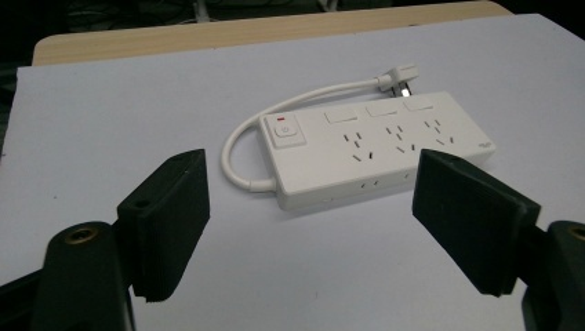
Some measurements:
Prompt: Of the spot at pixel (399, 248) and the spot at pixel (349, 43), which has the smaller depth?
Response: The spot at pixel (399, 248).

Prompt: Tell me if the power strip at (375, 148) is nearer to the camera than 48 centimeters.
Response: Yep.

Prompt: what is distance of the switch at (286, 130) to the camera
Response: 26.0 centimeters.

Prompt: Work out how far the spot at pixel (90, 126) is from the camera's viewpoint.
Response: 27.3 centimeters.

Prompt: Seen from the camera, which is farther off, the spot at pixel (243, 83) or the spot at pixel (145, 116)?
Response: The spot at pixel (243, 83).

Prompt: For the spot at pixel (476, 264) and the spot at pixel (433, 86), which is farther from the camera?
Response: The spot at pixel (433, 86).

